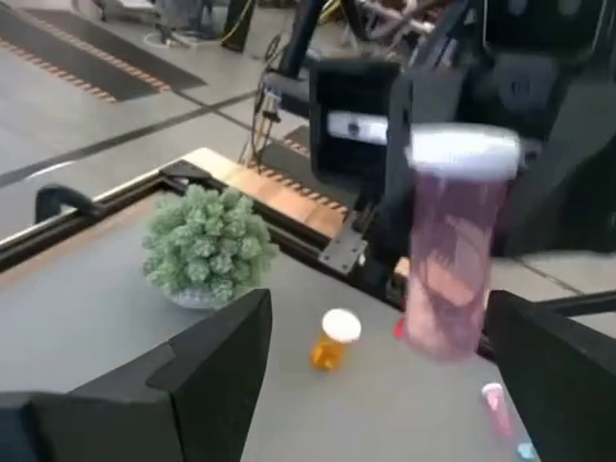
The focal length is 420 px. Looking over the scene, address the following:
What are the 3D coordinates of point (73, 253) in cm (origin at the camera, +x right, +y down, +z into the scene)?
(-28.2, 2.7, 52.6)

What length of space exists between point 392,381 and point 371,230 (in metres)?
0.29

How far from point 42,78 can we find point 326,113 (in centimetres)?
302.5

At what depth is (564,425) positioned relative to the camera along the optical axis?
0.07m

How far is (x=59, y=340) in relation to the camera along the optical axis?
1.414 feet

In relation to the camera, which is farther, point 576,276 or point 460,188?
point 576,276

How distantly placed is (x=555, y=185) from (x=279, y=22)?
5.67 meters

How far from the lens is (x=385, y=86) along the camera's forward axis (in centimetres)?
18.2

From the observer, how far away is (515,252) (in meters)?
0.10

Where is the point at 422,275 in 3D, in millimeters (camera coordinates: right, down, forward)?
(31, 12, 109)

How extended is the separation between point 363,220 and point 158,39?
3.82 meters

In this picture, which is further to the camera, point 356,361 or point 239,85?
point 239,85

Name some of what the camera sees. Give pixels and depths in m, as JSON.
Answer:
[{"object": "orange bottle", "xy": [334, 340], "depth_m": 0.469}, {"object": "small green plant", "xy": [207, 244], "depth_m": 0.427}]

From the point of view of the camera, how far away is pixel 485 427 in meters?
0.49

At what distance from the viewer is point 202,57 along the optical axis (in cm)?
385.0

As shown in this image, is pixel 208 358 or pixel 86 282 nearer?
pixel 208 358

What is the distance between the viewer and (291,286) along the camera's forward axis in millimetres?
593

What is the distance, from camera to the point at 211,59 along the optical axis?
3.90 meters
